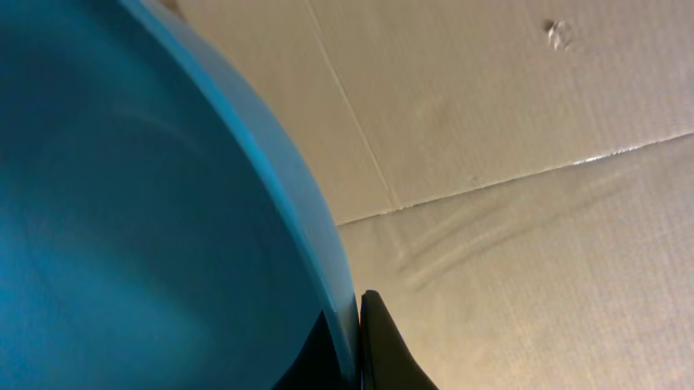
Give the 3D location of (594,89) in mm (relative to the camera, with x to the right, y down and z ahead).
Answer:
(196, -81, 272)

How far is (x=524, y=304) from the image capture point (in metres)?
0.376

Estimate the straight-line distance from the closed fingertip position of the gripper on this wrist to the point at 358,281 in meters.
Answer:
0.391

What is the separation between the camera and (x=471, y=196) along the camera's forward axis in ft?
1.171

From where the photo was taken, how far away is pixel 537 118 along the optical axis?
0.984 feet

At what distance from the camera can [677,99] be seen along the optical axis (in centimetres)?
25.2

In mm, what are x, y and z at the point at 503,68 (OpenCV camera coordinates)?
(136, -106, 297)

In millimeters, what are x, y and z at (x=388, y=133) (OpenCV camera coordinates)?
(48, -63, 374)

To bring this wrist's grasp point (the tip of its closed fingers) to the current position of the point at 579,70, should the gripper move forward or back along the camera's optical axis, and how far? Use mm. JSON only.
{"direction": "forward", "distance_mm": 177}

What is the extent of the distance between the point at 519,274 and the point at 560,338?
0.277ft

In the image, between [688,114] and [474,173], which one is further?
[474,173]

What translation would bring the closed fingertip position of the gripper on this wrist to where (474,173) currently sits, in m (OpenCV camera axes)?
(0.129, -0.054, 0.251)

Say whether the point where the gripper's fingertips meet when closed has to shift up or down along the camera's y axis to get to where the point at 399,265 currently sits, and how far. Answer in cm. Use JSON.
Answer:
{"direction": "down", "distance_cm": 5.5}

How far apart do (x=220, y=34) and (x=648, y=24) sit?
0.420 metres

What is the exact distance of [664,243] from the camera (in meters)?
0.292

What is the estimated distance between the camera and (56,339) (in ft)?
0.464

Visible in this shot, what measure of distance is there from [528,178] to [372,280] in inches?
9.17

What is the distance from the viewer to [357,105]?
379 mm

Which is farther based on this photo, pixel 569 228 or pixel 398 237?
pixel 398 237

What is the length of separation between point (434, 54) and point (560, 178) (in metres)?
0.158

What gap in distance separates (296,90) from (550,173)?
0.912 ft

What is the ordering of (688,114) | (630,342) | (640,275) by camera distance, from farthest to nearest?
(630,342), (640,275), (688,114)

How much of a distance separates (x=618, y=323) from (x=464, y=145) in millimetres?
227

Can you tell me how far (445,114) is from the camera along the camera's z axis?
1.105 ft

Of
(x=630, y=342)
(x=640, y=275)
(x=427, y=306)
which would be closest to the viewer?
(x=640, y=275)

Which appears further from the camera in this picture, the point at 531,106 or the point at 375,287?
the point at 375,287

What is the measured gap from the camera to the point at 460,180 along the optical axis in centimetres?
35.5
